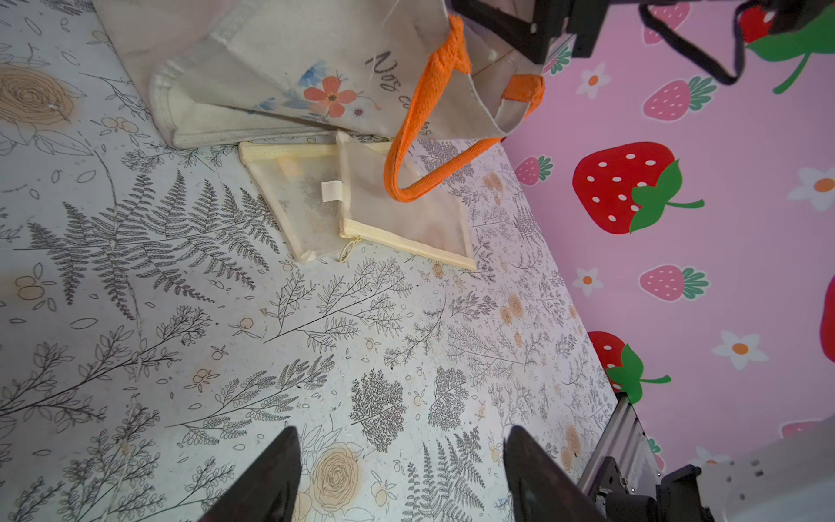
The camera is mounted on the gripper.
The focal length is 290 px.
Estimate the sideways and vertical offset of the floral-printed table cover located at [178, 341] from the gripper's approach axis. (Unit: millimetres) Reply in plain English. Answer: Move 150 millimetres left and 37 millimetres down.
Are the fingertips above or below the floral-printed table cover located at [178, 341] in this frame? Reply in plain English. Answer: In the frame, the fingertips are below the floral-printed table cover located at [178, 341].
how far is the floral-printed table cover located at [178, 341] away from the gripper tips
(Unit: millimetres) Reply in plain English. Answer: approx 178 millimetres
